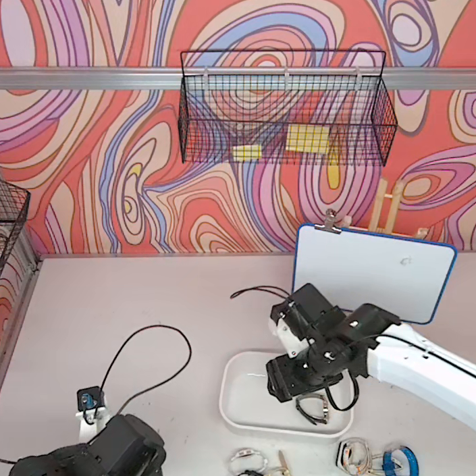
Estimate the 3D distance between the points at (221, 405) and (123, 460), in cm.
38.8
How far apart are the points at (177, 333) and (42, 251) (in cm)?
78.9
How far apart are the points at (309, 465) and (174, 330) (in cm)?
43.3
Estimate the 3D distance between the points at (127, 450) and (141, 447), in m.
0.032
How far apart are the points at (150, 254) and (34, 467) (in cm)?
82.0
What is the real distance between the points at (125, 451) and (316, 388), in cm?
32.9
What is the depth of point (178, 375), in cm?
58.4
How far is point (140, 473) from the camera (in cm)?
56.4
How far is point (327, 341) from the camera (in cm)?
64.6
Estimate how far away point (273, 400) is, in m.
0.961
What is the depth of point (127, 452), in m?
0.522
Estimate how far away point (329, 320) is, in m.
0.658
